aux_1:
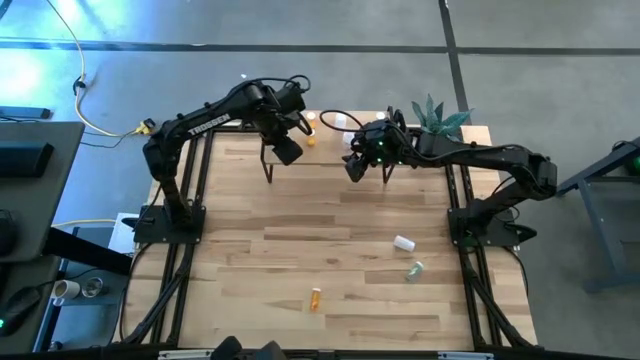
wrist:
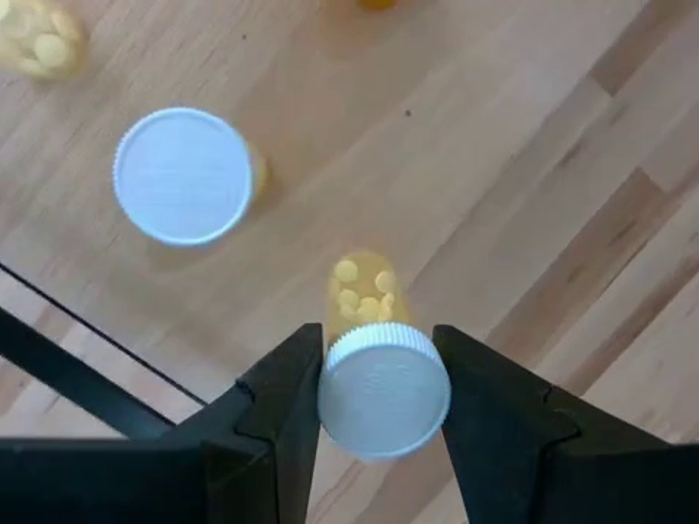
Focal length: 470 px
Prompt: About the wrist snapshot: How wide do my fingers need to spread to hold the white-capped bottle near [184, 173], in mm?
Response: 26

